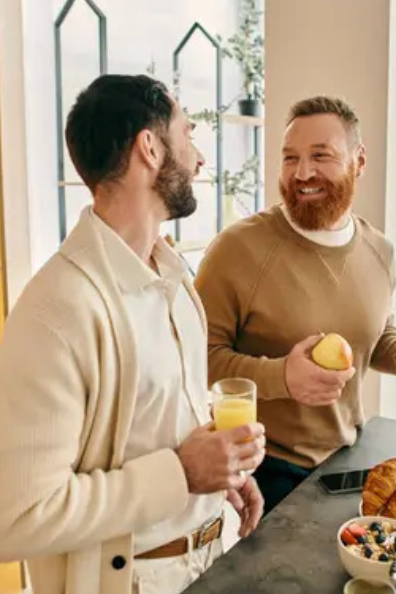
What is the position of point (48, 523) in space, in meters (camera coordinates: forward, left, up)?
(1.09, 0.23, -0.35)

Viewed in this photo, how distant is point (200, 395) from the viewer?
4.72ft

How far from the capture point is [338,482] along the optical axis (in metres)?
1.49

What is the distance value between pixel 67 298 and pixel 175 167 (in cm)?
39

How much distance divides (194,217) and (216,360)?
247cm

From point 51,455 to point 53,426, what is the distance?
0.15 feet

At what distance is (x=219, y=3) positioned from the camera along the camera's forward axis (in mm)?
4038

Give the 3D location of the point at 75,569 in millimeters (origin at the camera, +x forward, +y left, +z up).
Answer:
(1210, 211, -469)

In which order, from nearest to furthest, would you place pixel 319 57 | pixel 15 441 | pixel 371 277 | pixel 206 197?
1. pixel 15 441
2. pixel 371 277
3. pixel 319 57
4. pixel 206 197

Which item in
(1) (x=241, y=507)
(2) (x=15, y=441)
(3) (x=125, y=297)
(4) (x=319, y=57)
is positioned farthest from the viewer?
(4) (x=319, y=57)

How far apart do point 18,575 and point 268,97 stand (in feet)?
7.09

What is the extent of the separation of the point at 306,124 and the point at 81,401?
1.14 meters

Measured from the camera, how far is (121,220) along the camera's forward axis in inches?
53.1

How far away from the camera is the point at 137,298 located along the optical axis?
51.3 inches

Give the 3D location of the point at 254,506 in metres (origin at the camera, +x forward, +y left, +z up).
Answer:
(1.61, -0.13, -0.49)

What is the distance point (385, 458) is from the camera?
1.61m

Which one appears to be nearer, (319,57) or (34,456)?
(34,456)

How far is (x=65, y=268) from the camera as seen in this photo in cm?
120

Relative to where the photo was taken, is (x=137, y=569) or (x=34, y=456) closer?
(x=34, y=456)

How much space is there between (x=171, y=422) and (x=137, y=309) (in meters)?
0.23

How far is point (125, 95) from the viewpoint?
131 centimetres

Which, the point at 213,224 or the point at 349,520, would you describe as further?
the point at 213,224

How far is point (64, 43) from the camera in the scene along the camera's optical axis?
3.26 metres
